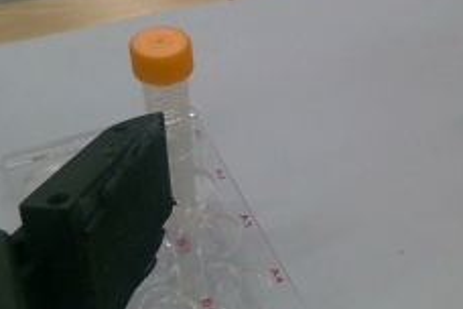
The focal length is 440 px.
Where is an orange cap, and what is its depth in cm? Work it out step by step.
Position in the image: (163, 53)
Endpoints: (130, 55), (191, 55)
Span in pixels = 191 − 130 = 61 px
Actual span ≈ 2.0 cm
Distance = focal length × actual span / span in pixels = 440 × 2.0 / 61 = 14.4 cm
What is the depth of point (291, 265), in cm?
22.9
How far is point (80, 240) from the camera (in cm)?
6.4
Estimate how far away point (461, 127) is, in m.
0.318
